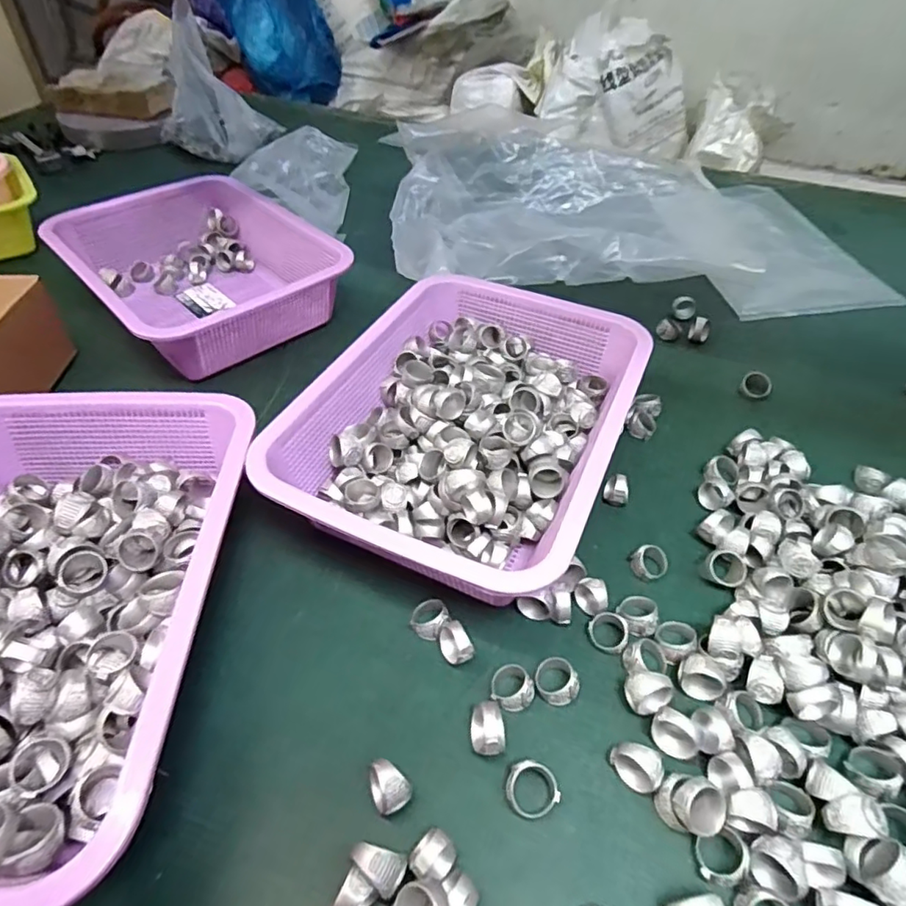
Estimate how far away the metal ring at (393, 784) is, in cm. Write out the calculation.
Endpoints: (387, 759), (387, 817)
True size ≈ 3.0 cm
Apparent size = 817 − 759 = 58 px
Focal length ≈ 580 px
Distance from the camera = focal length × true size / apparent size = 580 × 3.0 / 58 = 30.0 cm
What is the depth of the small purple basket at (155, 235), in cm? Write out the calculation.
Endpoints: (38, 229), (353, 259)
True size ≈ 34.9 cm
Apparent size = √((353 − 38)² + (259 − 229)²) = 316 px
Distance from the camera = focal length × true size / apparent size = 580 × 34.9 / 316 = 64.1 cm
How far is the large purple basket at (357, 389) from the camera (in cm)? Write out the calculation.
Endpoints: (259, 433), (573, 558)
True size ≈ 27.4 cm
Apparent size = √((573 − 259)² + (558 − 433)²) = 338 px
Distance from the camera = focal length × true size / apparent size = 580 × 27.4 / 338 = 47.0 cm
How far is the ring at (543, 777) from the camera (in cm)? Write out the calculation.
Endpoints: (532, 759), (532, 820)
True size ≈ 3.3 cm
Apparent size = 820 − 759 = 61 px
Distance from the camera = focal length × true size / apparent size = 580 × 3.3 / 61 = 31.4 cm
